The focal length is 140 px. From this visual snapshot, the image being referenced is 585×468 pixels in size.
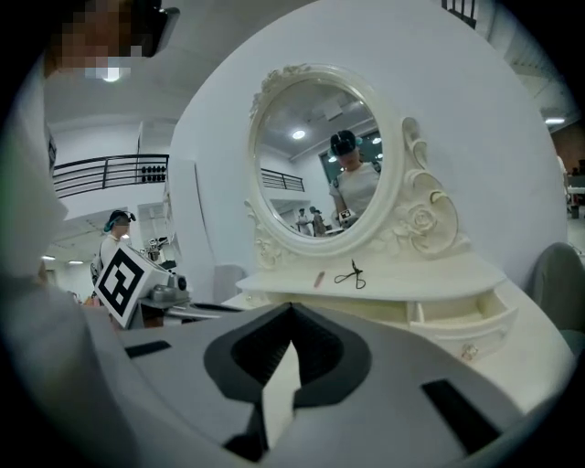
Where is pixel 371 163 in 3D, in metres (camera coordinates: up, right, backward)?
(0.182, 0.198, -0.304)

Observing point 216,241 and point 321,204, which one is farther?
point 216,241

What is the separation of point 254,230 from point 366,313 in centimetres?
50.8

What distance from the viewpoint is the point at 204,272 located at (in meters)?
0.991

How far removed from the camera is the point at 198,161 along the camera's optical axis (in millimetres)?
1028

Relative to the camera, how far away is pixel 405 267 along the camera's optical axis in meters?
0.259

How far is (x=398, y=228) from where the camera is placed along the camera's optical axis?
272 millimetres

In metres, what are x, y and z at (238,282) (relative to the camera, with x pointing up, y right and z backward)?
(-0.200, -0.229, -0.524)

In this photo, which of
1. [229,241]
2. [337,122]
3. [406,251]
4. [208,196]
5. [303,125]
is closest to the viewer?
[406,251]

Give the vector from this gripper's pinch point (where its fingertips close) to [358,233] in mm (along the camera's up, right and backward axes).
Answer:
(55, 164, -211)

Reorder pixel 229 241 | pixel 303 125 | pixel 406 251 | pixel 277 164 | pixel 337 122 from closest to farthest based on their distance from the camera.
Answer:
pixel 406 251 → pixel 337 122 → pixel 303 125 → pixel 277 164 → pixel 229 241

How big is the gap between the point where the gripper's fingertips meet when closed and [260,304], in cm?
40.8

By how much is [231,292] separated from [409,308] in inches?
34.95

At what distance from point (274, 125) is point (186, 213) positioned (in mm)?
1003

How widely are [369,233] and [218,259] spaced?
1.098 m

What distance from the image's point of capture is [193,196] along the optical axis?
103.9 centimetres

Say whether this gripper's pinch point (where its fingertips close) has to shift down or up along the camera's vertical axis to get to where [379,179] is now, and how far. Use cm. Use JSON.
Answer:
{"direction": "up", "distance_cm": 17.7}

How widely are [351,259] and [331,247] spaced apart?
0.063 m

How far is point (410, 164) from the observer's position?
8.92 inches

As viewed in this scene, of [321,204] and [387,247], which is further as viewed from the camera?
[321,204]

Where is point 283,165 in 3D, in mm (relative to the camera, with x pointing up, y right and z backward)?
(256, -39, -485)

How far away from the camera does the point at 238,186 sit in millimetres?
678

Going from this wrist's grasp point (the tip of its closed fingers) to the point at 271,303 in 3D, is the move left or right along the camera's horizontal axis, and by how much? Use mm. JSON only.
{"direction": "left", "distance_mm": 68}

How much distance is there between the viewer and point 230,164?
69.6 centimetres

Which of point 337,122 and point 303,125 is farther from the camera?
point 303,125

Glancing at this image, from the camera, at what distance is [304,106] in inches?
14.96

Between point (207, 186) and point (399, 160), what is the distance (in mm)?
1181
